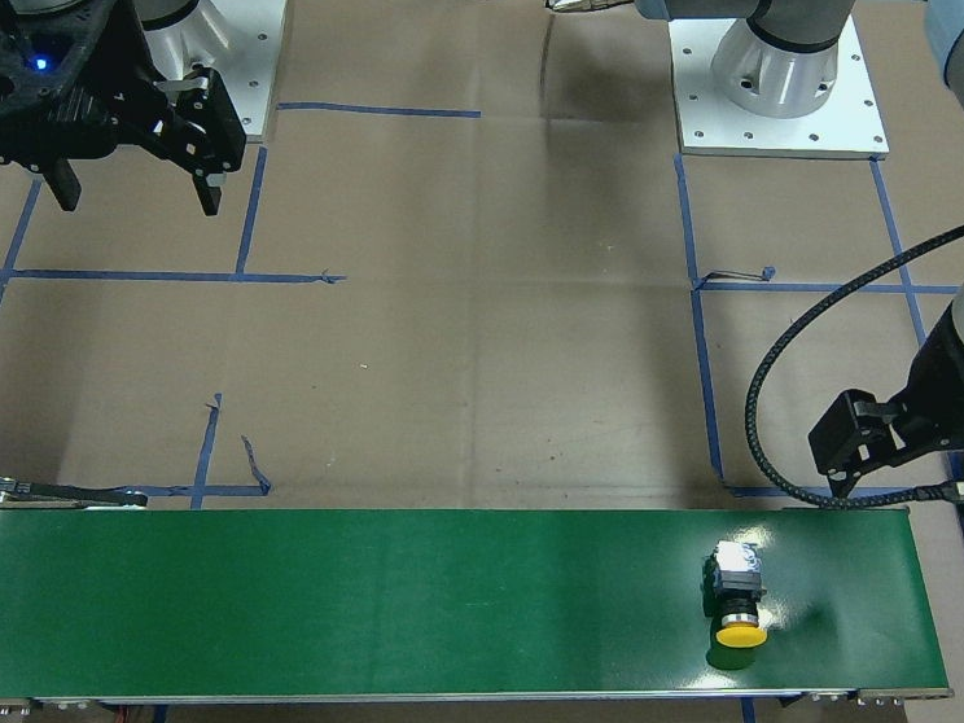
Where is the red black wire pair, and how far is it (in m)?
(123, 715), 0.735 m
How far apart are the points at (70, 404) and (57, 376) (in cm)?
4.1
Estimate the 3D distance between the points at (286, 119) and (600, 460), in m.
0.564
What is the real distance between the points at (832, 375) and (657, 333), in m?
0.187
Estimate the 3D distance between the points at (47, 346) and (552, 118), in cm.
61.3
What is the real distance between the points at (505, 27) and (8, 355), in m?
0.691
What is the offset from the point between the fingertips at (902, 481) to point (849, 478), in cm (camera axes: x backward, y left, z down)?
3.6, 4.8, -0.7
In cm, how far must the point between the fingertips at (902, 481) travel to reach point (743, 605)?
18.4
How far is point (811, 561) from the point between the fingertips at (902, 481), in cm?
18.7
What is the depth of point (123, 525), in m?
0.748
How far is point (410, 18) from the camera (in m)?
1.169
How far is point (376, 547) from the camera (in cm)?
75.3
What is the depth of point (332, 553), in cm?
74.7
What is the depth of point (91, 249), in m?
0.970
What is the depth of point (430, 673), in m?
0.704
